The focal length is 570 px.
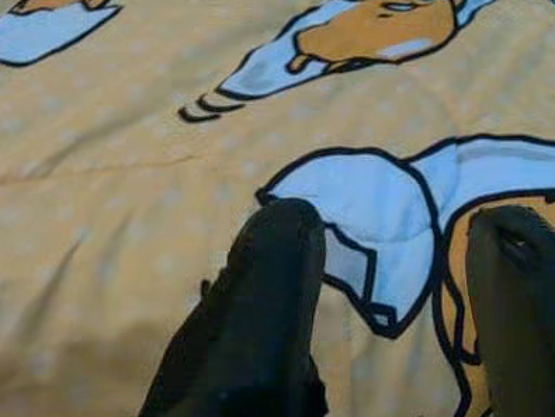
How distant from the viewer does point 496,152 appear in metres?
0.343

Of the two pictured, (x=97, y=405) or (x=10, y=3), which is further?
(x=10, y=3)

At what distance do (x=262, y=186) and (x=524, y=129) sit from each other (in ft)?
0.565

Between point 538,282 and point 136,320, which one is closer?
point 538,282

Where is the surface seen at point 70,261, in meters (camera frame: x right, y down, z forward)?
(-0.103, 0.027, 0.306)

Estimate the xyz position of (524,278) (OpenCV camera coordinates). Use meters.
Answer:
(0.033, 0.009, 0.073)

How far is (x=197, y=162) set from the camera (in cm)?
34.8

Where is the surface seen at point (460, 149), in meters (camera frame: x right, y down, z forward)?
(0.113, -0.036, 0.345)

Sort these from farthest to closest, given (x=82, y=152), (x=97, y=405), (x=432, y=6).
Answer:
(x=432, y=6) → (x=82, y=152) → (x=97, y=405)

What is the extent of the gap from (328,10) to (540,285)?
17.32 inches

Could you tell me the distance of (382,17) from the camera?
0.456 metres

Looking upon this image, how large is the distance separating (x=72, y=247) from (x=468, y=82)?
0.273m

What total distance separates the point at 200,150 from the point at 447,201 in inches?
5.91

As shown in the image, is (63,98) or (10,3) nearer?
(63,98)

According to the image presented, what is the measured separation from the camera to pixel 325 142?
353 millimetres

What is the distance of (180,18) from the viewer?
0.470 meters

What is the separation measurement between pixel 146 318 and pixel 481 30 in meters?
0.330

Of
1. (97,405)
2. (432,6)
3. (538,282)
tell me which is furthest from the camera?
(432,6)

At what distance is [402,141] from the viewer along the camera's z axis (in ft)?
1.150

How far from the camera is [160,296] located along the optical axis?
0.973 ft

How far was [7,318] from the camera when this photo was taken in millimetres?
293

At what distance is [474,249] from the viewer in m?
0.098

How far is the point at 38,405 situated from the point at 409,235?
0.665 ft
